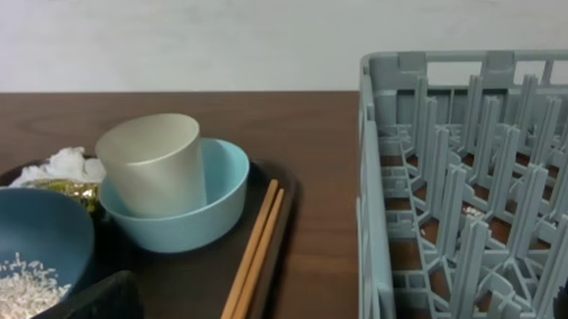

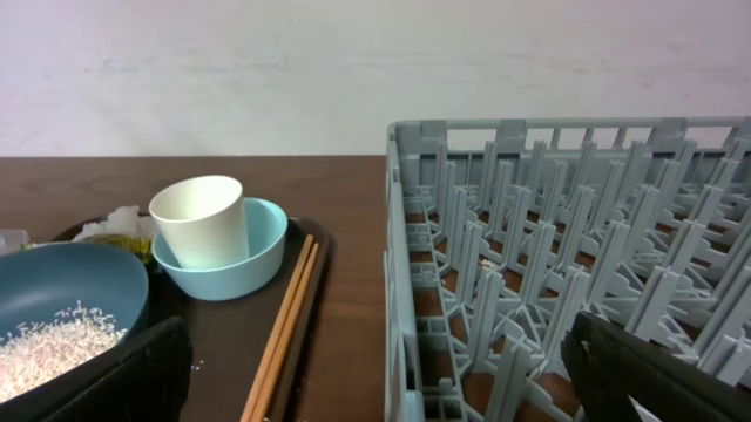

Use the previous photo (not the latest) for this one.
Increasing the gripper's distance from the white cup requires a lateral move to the right.
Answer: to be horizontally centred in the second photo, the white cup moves right.
